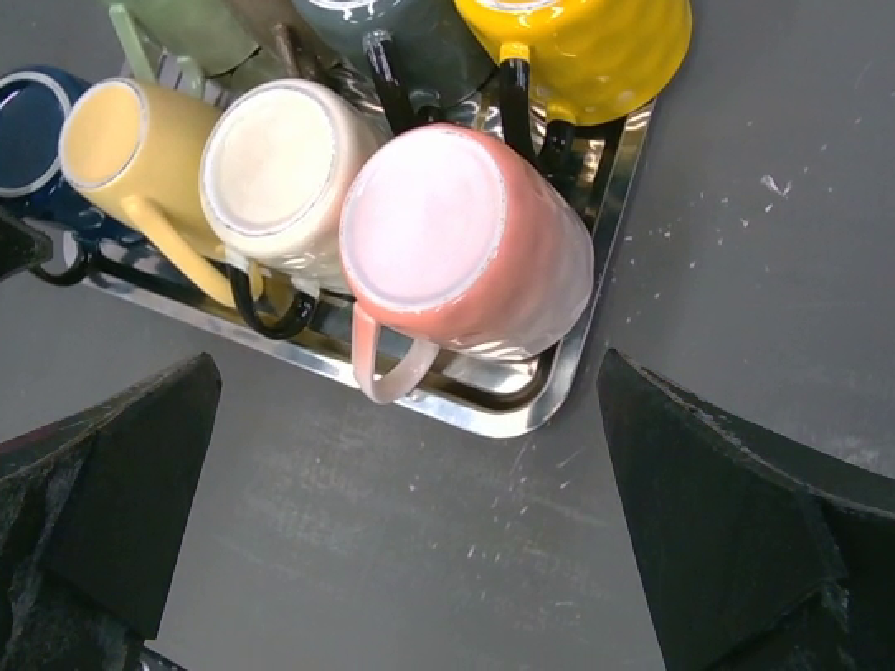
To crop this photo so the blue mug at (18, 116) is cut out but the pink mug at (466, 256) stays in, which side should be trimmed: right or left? Left.
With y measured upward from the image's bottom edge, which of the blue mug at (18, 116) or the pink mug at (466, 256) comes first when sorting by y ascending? The pink mug.
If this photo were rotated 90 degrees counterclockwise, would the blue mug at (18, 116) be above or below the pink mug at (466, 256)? Below.
